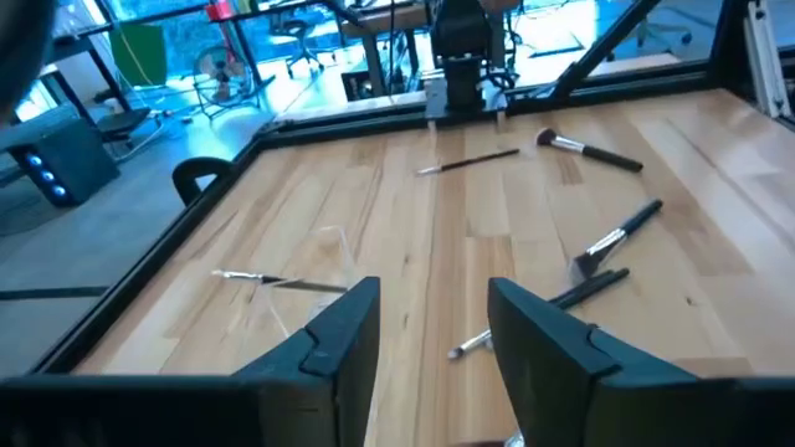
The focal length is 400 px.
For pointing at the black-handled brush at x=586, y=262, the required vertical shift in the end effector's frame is down.
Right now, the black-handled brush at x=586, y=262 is 268 millimeters from the gripper tips.
